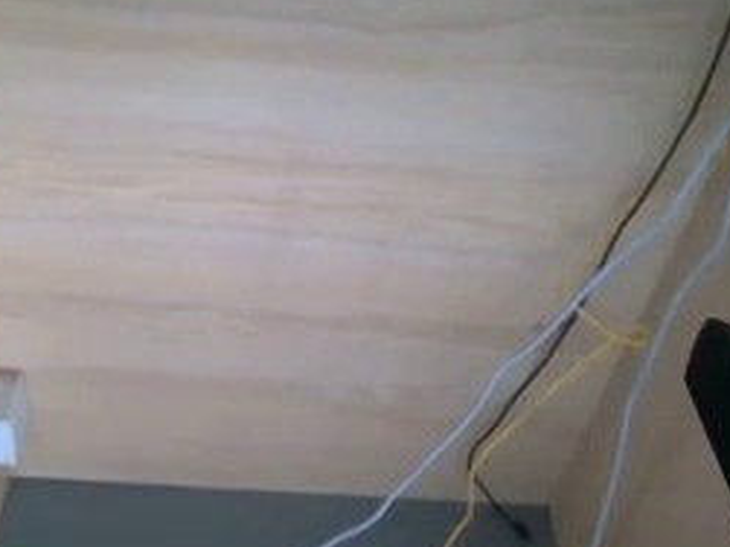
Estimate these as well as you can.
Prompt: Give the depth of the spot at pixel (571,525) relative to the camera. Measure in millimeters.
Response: 1195

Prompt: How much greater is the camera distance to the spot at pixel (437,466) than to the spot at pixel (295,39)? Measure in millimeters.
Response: 342

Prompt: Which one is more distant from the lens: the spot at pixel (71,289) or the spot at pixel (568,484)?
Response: spot at pixel (568,484)

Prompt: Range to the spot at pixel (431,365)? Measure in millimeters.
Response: 1103

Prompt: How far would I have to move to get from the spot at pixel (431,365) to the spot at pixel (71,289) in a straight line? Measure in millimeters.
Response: 397

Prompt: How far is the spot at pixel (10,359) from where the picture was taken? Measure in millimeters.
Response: 1040

